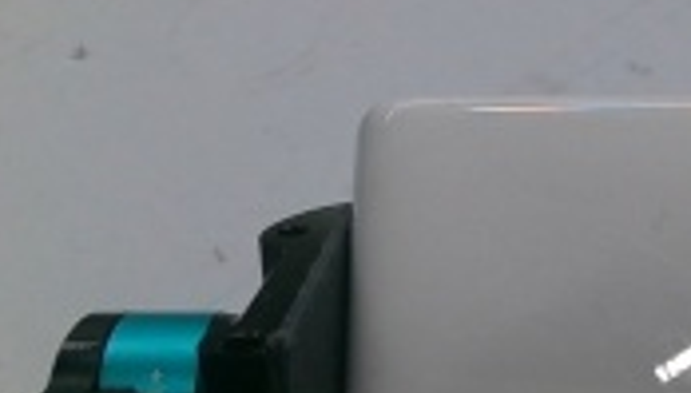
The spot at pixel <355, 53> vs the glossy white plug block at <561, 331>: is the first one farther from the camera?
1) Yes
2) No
1) Yes
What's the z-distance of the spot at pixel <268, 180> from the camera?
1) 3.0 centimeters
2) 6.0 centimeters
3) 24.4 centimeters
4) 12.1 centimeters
3) 24.4 centimeters
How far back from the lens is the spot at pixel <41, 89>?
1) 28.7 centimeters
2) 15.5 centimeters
1) 28.7 centimeters
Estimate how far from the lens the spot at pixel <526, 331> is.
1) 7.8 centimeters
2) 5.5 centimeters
1) 7.8 centimeters
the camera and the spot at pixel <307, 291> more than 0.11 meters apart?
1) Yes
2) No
2) No
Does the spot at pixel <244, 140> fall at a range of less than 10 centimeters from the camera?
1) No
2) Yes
1) No
